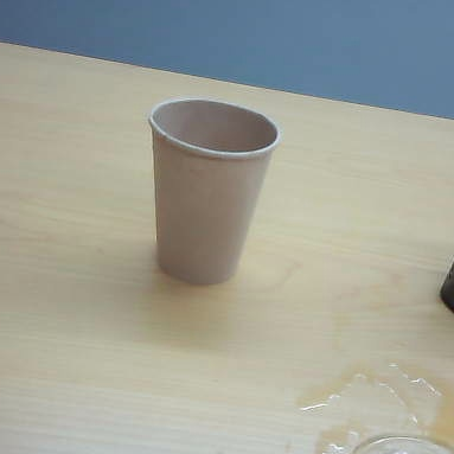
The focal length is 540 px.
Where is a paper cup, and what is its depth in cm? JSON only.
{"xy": [208, 187], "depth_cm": 28.6}
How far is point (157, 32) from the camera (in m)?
0.643
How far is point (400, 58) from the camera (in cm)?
65.2
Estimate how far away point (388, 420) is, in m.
0.273
